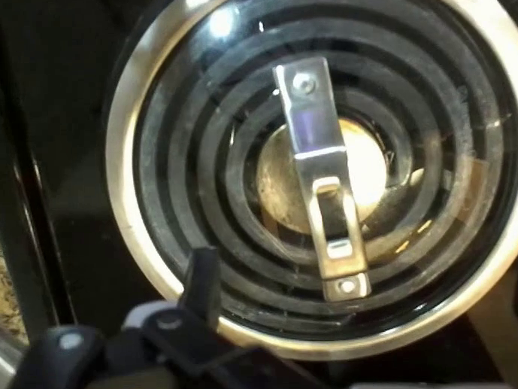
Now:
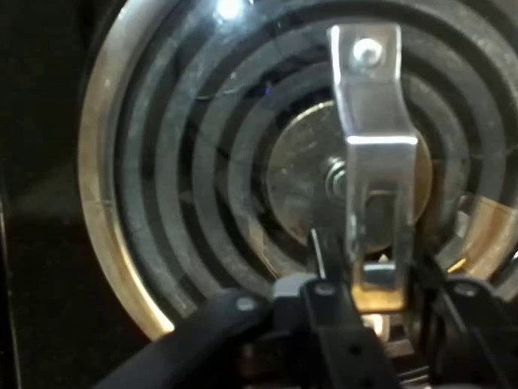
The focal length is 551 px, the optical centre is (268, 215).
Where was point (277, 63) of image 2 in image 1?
[250, 96]
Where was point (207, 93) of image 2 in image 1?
[200, 125]
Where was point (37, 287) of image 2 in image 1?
[90, 289]
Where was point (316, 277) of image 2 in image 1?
moved
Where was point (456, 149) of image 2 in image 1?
[401, 142]
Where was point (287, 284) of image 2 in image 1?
moved
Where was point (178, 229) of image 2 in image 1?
[194, 231]
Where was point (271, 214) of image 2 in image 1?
[263, 210]
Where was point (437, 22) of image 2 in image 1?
[371, 47]
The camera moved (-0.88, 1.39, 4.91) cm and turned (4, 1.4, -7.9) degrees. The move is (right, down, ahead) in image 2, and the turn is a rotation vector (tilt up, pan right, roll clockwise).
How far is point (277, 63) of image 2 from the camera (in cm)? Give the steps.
In image 1: (250, 96)
Lens distortion: small
With the camera's turn undone = (250, 96) rotated by (-4, -1.4, 7.9) degrees = (251, 133)
Shift in y = 133 − 63 = 70 px
Pixels from centre = 133 − 215 = -82 px
Depth = (focal length × move down − pixels from centre × move ahead) ÷ shift = (551 × 1.39 − (-82) × 4.91) ÷ 70 = (765.89 − (-402.62)) ÷ 70 = 1168.51 ÷ 70 = 16.7 cm
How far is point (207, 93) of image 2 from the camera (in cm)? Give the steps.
In image 1: (200, 125)
Lens distortion: small
With the camera's turn undone = (200, 125) rotated by (-4, -1.4, 7.9) degrees = (197, 154)
Shift in y = 154 − 93 = 61 px
Pixels from centre = 154 − 215 = -61 px
Depth = (focal length × move down − pixels from centre × move ahead) ÷ shift = (551 × 1.39 − (-61) × 4.91) ÷ 61 = (765.89 − (-299.51)) ÷ 61 = 1065.4 ÷ 61 = 17.5 cm
